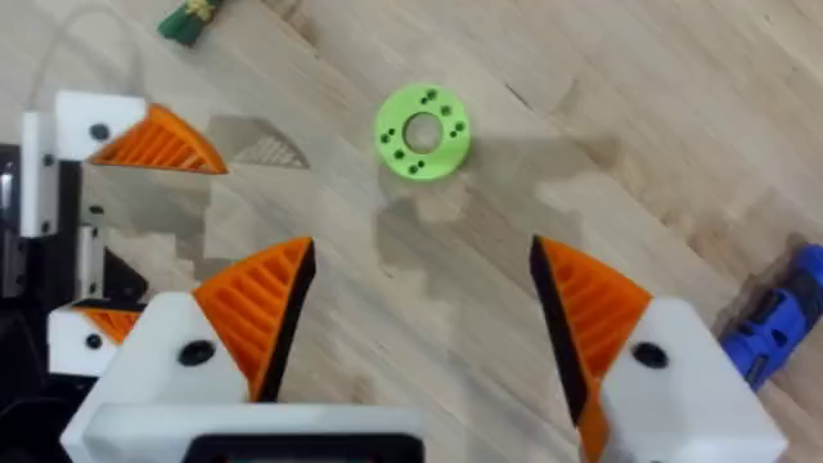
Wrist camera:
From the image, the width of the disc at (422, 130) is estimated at 3.4 inches.
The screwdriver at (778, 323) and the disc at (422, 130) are 14.5 inches apart.
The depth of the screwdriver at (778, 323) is 16.6 inches.
